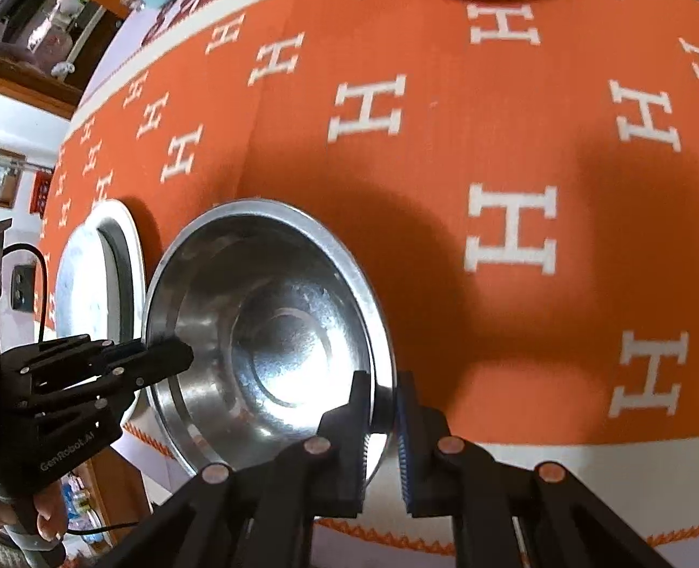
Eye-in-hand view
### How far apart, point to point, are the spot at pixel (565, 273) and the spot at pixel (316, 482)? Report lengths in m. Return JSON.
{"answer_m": 0.138}

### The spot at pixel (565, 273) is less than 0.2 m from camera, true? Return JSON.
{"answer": true}

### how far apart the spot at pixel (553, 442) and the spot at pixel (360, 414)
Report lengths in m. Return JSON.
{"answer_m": 0.109}

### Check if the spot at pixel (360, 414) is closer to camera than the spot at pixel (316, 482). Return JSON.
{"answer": false}

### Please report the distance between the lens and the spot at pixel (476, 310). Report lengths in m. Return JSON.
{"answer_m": 0.148}

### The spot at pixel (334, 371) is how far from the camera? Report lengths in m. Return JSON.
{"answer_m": 0.166}

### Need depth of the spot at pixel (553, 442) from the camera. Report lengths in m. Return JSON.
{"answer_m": 0.126}

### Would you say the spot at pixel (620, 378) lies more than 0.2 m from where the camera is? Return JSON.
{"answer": false}

